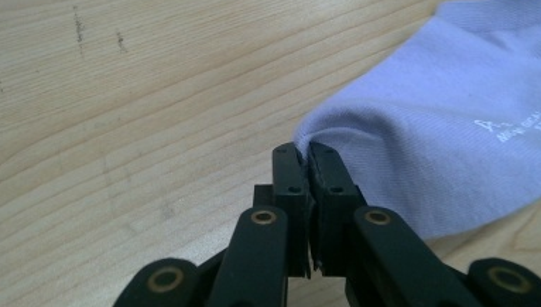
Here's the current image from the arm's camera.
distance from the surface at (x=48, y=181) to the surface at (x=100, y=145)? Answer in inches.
1.1 in

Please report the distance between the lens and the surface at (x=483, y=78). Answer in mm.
130 mm

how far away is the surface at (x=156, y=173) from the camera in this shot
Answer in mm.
135 mm

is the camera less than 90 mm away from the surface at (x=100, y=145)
No

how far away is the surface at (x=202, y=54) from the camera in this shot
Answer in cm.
16.0 cm

